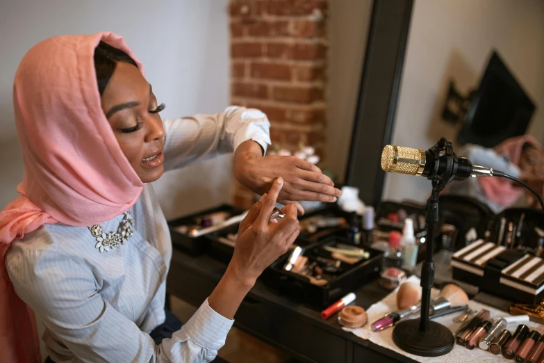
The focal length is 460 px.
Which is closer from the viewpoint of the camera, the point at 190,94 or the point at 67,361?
the point at 67,361

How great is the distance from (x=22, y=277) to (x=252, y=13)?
3.98 ft

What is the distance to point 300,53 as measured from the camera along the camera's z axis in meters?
1.57

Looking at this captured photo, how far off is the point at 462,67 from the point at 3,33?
50.4 inches

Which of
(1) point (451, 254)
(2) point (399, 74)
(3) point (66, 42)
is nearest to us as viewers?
(3) point (66, 42)

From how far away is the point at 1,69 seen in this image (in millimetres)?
1114

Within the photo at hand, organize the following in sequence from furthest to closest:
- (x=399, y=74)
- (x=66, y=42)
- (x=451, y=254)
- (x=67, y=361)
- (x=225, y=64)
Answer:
(x=225, y=64) → (x=399, y=74) → (x=451, y=254) → (x=67, y=361) → (x=66, y=42)

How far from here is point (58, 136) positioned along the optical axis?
2.22 ft

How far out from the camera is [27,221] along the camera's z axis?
0.72 meters

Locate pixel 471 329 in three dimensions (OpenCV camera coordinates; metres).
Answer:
(0.38, 0.28, 0.86)

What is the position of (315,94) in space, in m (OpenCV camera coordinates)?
(0.16, -0.31, 1.62)

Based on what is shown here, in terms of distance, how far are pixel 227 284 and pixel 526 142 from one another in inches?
43.5

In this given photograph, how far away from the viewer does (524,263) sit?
991 millimetres

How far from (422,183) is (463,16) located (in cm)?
53

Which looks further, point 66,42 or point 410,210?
point 410,210

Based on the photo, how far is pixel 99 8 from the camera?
50.2 inches

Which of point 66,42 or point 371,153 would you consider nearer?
point 66,42

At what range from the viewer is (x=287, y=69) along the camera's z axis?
5.27ft

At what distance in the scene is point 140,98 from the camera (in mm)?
722

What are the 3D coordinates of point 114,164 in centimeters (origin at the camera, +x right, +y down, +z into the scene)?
(-24, -3, 71)

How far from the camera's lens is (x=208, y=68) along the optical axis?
1.64m

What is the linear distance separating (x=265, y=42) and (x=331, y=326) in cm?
107

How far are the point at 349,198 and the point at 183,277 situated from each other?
1.81 ft
